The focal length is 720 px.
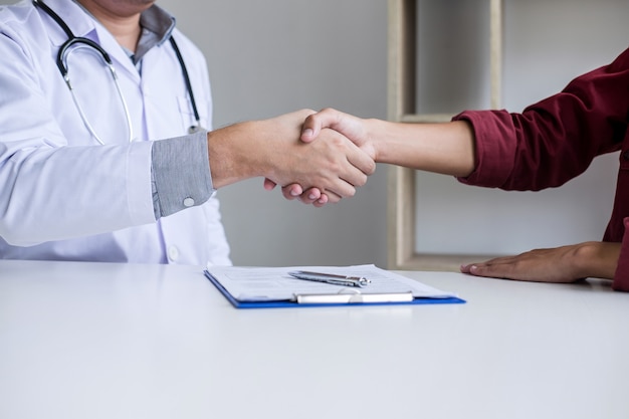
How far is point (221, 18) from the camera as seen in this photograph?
2684mm

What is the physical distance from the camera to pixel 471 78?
2344 mm

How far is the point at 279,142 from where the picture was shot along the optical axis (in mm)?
1414

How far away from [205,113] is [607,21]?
126 cm

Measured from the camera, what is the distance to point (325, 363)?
58 cm

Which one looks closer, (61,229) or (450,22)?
(61,229)

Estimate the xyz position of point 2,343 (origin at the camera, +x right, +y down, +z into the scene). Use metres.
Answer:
(-0.29, 0.12, 0.66)

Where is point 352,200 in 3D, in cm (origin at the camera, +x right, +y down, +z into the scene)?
(13, -3, 254)

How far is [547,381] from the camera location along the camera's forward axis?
1.73 feet

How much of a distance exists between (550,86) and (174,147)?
56.5 inches

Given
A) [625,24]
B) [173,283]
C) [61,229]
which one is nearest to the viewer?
[173,283]

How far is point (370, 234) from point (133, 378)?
2025mm

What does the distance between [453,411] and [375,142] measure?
1130 mm

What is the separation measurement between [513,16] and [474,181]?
1053 millimetres

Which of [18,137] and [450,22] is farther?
[450,22]

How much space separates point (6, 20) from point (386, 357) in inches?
50.7

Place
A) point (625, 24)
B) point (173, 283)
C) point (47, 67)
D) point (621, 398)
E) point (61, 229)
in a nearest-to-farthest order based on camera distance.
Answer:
point (621, 398) < point (173, 283) < point (61, 229) < point (47, 67) < point (625, 24)

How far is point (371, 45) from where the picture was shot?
2.48 meters

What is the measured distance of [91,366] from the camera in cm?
57

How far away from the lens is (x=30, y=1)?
164 centimetres

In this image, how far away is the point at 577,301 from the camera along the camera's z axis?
3.01 ft

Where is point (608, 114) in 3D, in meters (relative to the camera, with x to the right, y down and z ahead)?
(0.57, -0.18, 1.39)

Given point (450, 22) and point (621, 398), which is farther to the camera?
point (450, 22)
